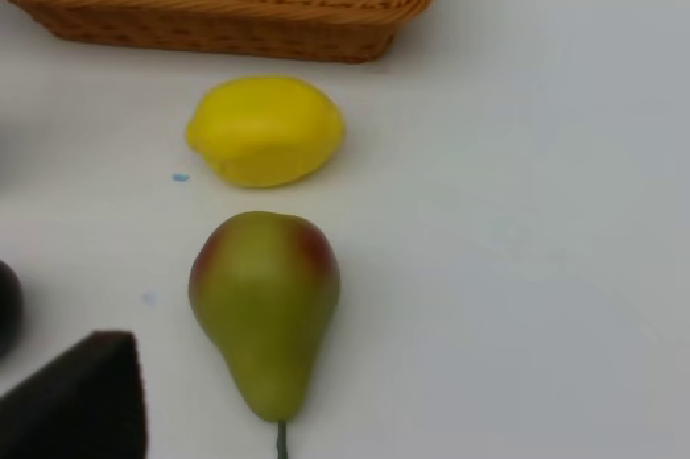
To center the gripper on the pear located at (267,307), go left or right? Reply in plain English.
Answer:
Left, judging by the image.
Along the tool's pointing axis, how far past the tip is the pear located at (267,307)? Roughly is fine. Reply in plain English.
Answer:
21 cm or so.
